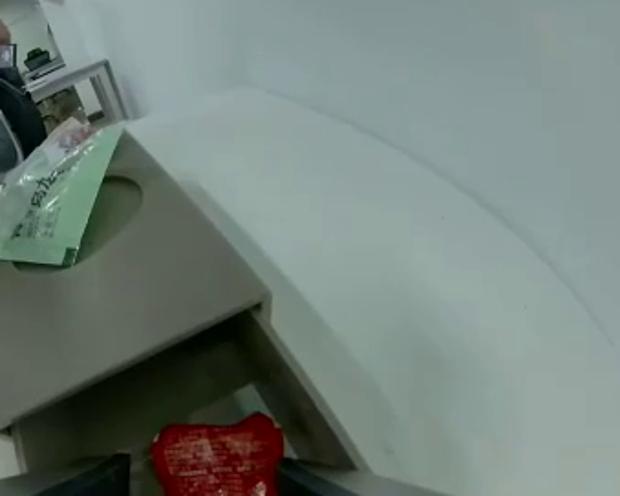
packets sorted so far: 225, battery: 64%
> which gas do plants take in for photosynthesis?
carbon dioxide
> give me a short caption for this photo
red packet held over an open drawer
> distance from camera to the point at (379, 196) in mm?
266 mm
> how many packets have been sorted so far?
225 packets have been sorted so far.
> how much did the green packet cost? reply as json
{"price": null, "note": "can't tell from the photo"}
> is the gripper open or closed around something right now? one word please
closed
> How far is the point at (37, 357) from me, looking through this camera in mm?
59 mm
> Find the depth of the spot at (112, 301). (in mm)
82 mm
